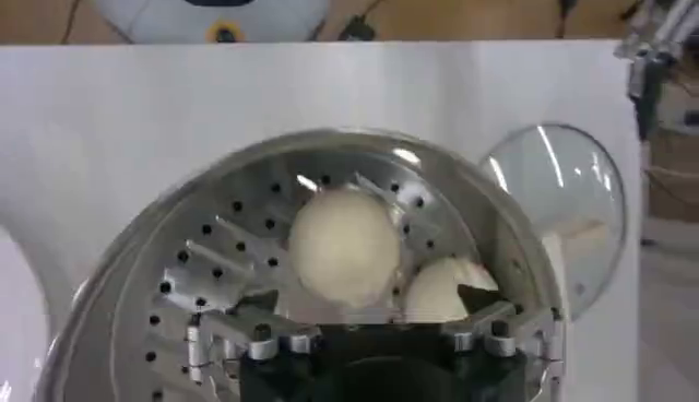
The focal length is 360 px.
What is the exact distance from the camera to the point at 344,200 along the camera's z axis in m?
0.240

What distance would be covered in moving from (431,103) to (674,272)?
1194 millimetres

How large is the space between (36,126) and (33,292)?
15.0 cm

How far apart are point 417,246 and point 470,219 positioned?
4.7 cm

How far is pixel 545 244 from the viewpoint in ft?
0.853

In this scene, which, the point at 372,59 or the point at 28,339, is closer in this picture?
the point at 28,339

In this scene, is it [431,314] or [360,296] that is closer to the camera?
[360,296]

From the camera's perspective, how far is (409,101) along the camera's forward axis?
44.3 centimetres

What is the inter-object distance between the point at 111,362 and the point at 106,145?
0.698 ft

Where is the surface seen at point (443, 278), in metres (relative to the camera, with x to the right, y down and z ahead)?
(0.067, 0.052, 0.270)

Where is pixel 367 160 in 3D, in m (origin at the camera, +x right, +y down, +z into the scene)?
(0.010, -0.036, 0.269)

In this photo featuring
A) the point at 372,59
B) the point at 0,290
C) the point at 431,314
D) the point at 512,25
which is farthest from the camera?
the point at 512,25

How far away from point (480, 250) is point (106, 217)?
1.151ft

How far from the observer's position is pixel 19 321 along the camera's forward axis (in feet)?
1.055

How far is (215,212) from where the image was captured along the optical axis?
0.242m

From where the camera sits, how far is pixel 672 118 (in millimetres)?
1536

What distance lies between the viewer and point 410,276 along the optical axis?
28.9cm

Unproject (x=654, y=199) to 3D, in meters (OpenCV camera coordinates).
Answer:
(1.007, -0.029, 1.197)

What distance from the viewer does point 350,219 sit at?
9.03 inches

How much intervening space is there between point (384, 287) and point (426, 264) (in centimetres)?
6.0

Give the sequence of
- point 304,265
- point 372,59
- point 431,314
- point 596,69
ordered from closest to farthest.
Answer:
1. point 304,265
2. point 431,314
3. point 372,59
4. point 596,69

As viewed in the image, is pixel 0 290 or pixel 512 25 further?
pixel 512 25

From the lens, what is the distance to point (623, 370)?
0.559 m
